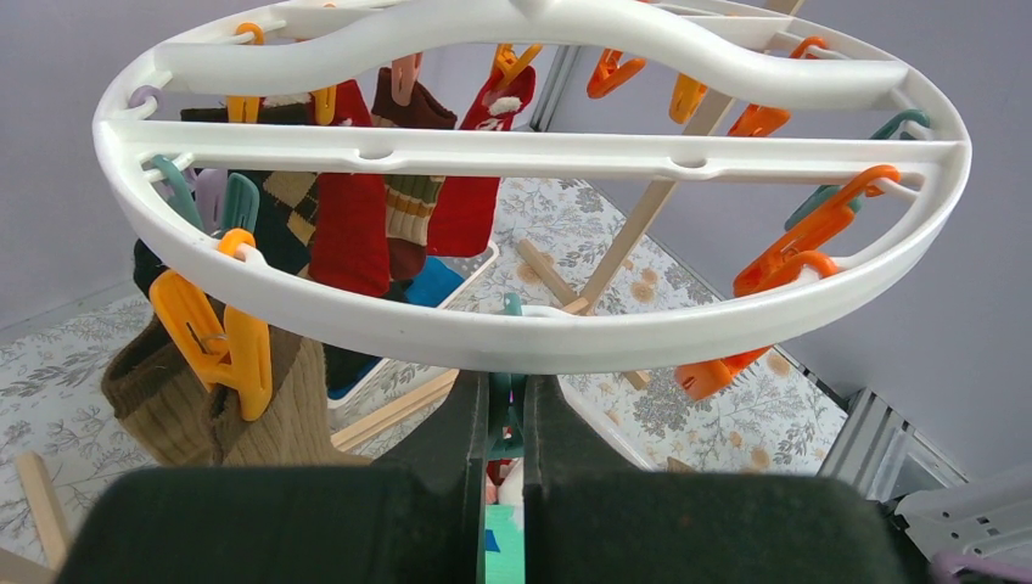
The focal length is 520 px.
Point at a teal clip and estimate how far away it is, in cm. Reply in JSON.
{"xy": [915, 116], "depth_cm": 20.1}
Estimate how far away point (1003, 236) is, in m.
0.619
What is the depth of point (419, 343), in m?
0.117
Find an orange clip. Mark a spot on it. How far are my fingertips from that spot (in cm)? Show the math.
Where the fingertips would meet: pixel (510, 363), depth ≈ 14.9 cm
Orange clip: pixel (230, 371), depth ≈ 18.3 cm
Ahead = object depth - fingertip depth = 18.3 - 14.9 = 3.4 cm
Right of the fingertips ≈ -9.9 cm
Down from the fingertips ≈ 0.7 cm
Distance = sqrt(ahead^2 + right^2 + down^2) = sqrt(3.4^2 + (-9.9)^2 + 0.7^2) = 10.5 cm
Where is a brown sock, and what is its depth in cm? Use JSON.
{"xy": [414, 189], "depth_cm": 44.8}
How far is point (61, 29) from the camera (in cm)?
40.4
